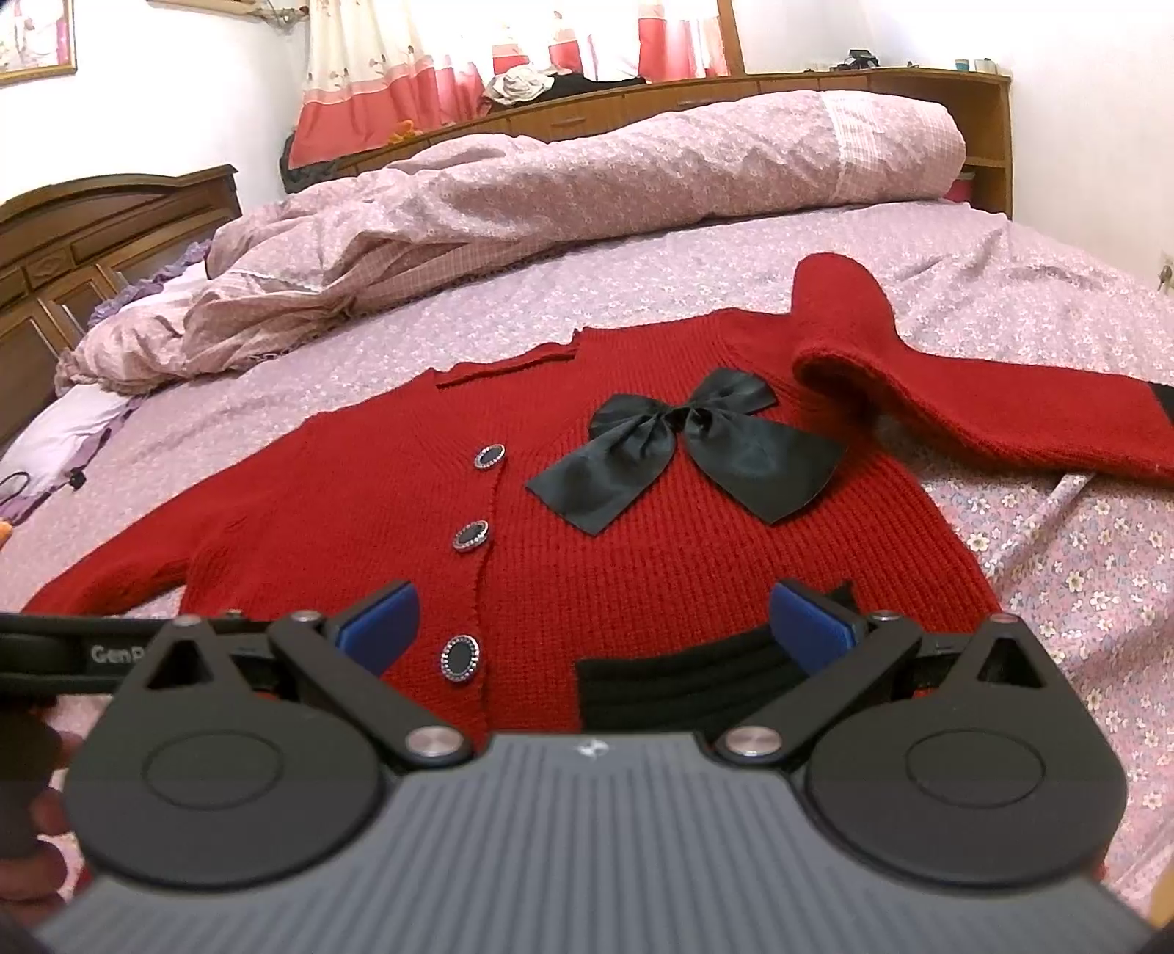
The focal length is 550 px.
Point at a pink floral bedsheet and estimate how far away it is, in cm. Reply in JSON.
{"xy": [980, 269], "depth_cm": 42.8}
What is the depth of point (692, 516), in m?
0.254
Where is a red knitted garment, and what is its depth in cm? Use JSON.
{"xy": [360, 498], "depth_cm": 32.4}
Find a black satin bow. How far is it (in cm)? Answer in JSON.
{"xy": [772, 468], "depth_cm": 26.1}
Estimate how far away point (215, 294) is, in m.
0.686
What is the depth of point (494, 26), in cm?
209.1
